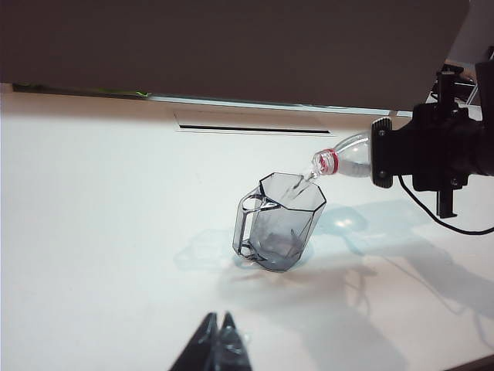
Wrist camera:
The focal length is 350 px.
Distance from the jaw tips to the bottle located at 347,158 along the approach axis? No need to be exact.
34 cm
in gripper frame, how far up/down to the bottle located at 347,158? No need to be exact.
10 cm down
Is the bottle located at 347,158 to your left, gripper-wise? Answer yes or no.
no
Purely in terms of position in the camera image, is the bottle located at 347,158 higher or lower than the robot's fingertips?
higher
